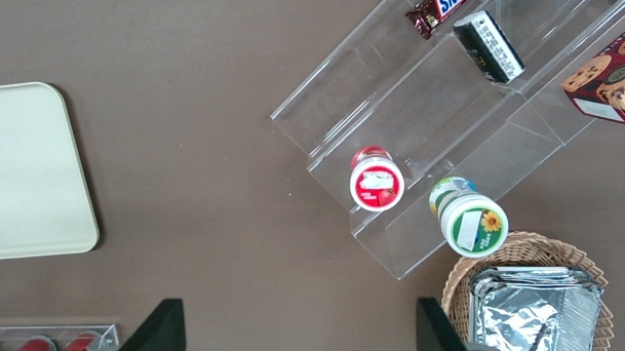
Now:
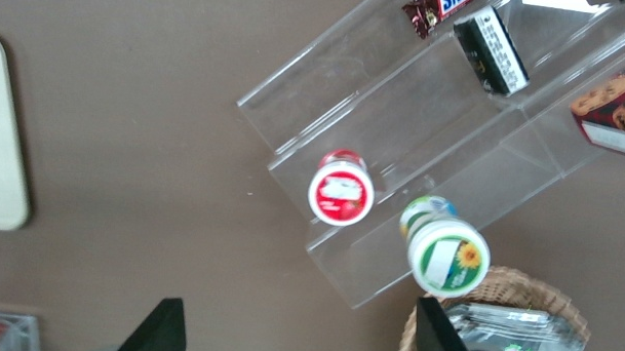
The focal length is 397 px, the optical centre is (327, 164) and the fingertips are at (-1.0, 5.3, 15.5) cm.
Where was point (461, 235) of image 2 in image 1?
[482, 206]
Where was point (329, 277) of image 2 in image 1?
[375, 255]
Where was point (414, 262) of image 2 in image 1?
[447, 233]
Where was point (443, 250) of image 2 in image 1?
[469, 220]
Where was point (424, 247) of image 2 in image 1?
[453, 220]
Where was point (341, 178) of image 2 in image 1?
[375, 171]
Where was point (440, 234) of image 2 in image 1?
[465, 207]
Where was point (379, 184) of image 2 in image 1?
[406, 172]
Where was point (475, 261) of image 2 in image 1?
[497, 224]
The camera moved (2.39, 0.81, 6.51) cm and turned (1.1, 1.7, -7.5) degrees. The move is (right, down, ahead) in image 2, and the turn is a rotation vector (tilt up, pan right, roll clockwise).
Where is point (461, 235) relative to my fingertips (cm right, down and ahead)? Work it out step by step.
Same point in image 1: (482, 206)
Lens distortion: small
With the camera's turn undone = (482, 206) rotated by (-1.1, -1.7, 7.5) degrees = (462, 232)
Disparity in y = 232 − 235 = -3 px, too small to triangulate
Depth ≈ 27.5 cm
Right of the camera = (x − centre x) × depth / focal length = (461 − 327) × 27.5 / 397 = 9.3 cm
Down from the camera = (y − centre y) × depth / focal length = (235 − 164) × 27.5 / 397 = 4.9 cm
From the fingertips = (right, down, depth) − fingertips = (9.3, 4.9, 27.5) − (-1.0, 5.3, 15.5) = (10.3, -0.4, 12.0) cm
Between the fingers? no
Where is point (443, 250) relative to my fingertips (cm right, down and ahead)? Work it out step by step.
Same point in image 1: (469, 220)
Lens distortion: small
With the camera's turn undone = (469, 220) rotated by (-1.1, -1.7, 7.5) degrees = (447, 244)
Disparity in y = 244 − 250 = -6 px, too small to triangulate
Depth ≈ 27.8 cm
Right of the camera = (x − centre x) × depth / focal length = (443 − 327) × 27.8 / 397 = 8.1 cm
Down from the camera = (y − centre y) × depth / focal length = (250 − 164) × 27.8 / 397 = 6.0 cm
From the fingertips = (right, down, depth) − fingertips = (8.1, 6.0, 27.8) − (-1.0, 5.3, 15.5) = (9.1, 0.7, 12.3) cm
Between the fingers? no
